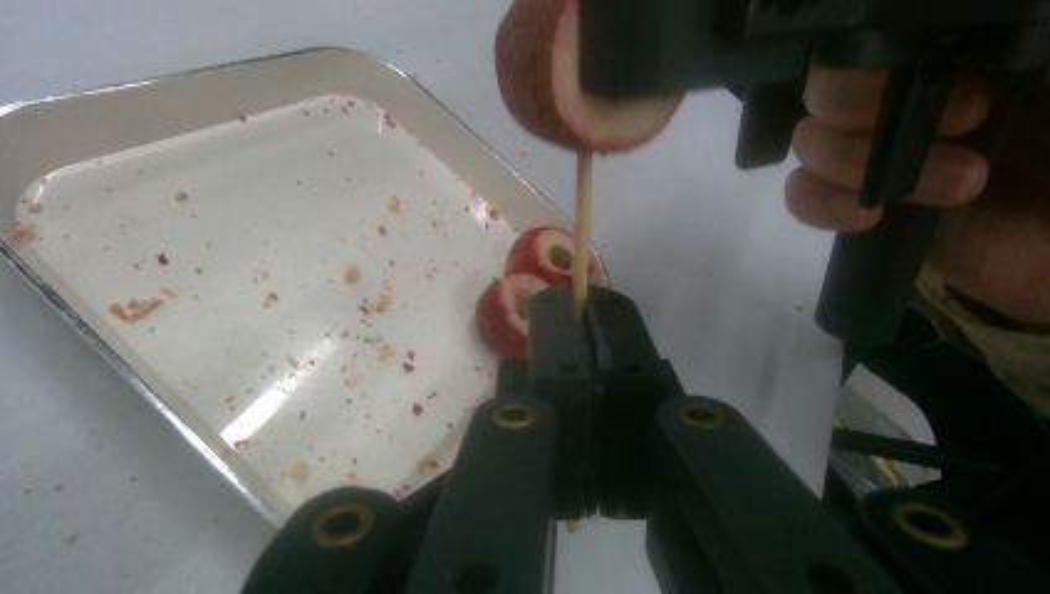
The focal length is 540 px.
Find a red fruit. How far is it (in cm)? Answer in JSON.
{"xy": [501, 313], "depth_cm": 17.2}
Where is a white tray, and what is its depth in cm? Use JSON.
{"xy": [268, 196], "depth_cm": 17.6}
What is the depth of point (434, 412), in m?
0.161
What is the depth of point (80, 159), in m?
0.152
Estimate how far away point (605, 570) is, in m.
0.162
